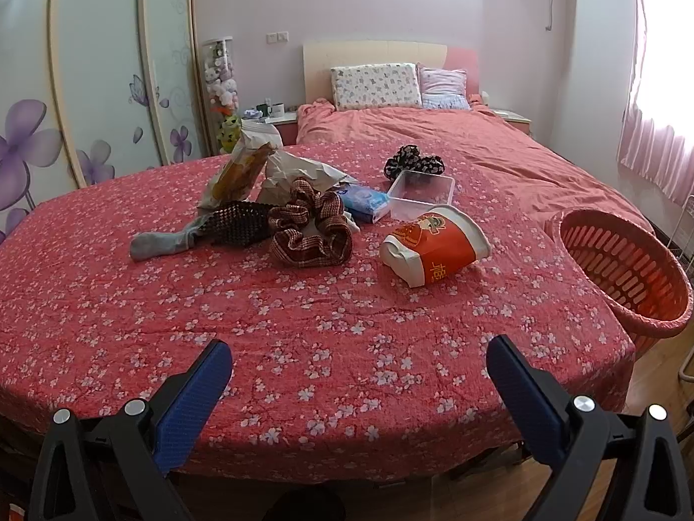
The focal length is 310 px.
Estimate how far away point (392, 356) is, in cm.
21.2
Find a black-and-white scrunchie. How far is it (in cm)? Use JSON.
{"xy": [407, 158], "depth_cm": 41.1}
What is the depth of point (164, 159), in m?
1.55
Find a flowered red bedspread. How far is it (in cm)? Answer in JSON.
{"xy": [360, 375], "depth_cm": 20.0}
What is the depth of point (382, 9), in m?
1.88
